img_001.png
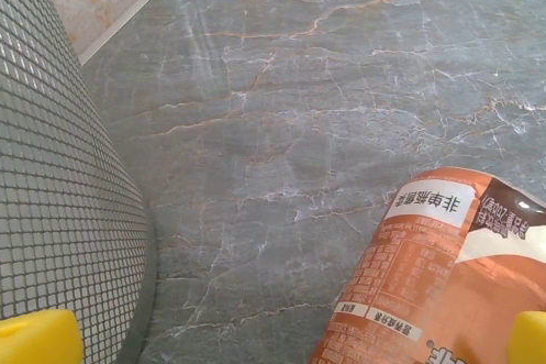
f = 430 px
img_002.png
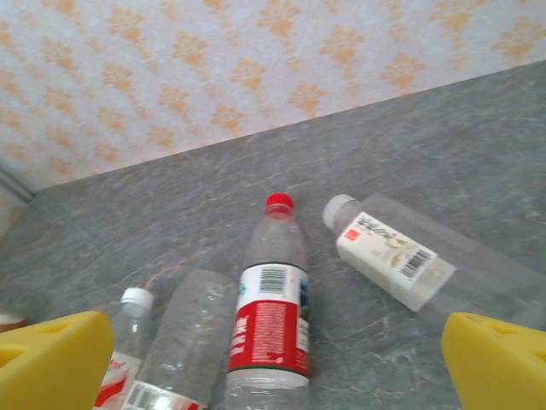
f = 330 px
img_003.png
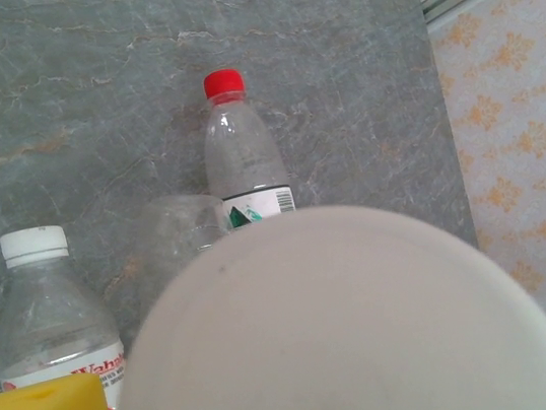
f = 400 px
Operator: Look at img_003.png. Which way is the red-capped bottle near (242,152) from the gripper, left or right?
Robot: Left
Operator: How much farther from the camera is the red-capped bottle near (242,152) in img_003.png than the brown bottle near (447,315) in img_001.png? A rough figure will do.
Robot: 20 cm
